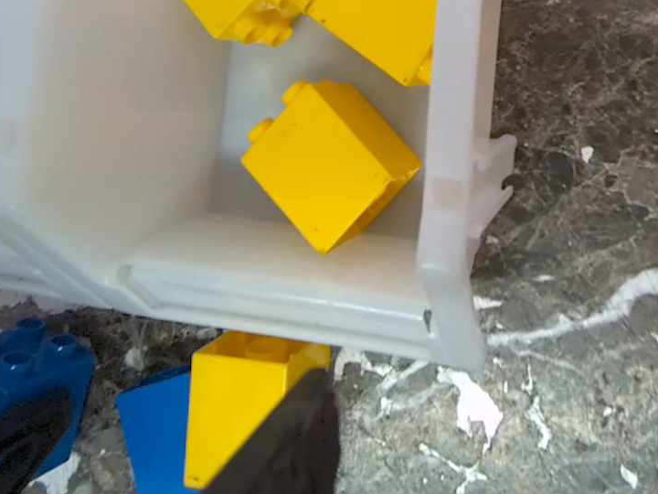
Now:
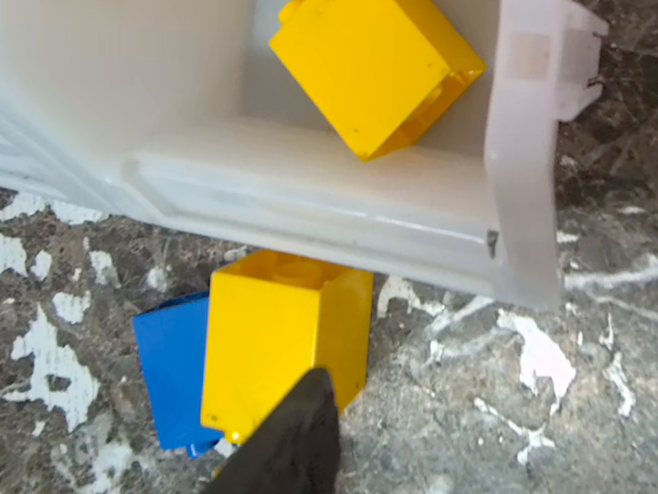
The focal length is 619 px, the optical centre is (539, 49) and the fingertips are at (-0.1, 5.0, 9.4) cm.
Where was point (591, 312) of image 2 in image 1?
[514, 364]
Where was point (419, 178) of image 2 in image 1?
[368, 267]
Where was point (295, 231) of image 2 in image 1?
[264, 315]
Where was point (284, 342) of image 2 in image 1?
[256, 408]
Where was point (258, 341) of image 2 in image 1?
[233, 409]
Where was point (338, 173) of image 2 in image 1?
[300, 265]
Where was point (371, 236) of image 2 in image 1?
[329, 317]
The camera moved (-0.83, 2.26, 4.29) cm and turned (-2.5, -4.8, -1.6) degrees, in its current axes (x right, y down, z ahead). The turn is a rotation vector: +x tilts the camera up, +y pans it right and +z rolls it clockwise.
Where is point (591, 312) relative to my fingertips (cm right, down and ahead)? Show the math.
Same point in image 1: (514, 364)
Lens distortion: small
With the camera's turn undone = (514, 364) rotated by (2.5, 4.8, 1.6) degrees = (558, 330)
Disparity in x = 558 − 591 = -33 px
Pixels from centre = 558 − 539 = 19 px
Depth = (focal length × move right − pixels from centre × move ahead) ÷ disparity = (619 × (-0.83) − 19 × 4.29) ÷ (-33) = (-513.77 − 81.51) ÷ (-33) = -595.28 ÷ (-33) = 18.0 cm
Right of the camera ≈ 1.5 cm
Down from the camera ≈ 7.2 cm
From the fingertips = (right, down, depth) − fingertips = (1.5, 7.2, 18.0) − (-0.1, 5.0, 9.4) = (1.6, 2.2, 8.6) cm
Between the fingers? no
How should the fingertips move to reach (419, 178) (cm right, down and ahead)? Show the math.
Same point in image 1: (368, 267)
Lens distortion: small, but non-square pixels can throw off triangulation
Depth ≈ 15.2 cm
Right of the camera ≈ -3.0 cm
Down from the camera ≈ 3.0 cm
From the fingertips = (right, down, depth) − fingertips = (-3.0, 3.0, 15.2) − (-0.1, 5.0, 9.4) = (-2.9, -2.0, 5.8) cm
Between the fingers? no
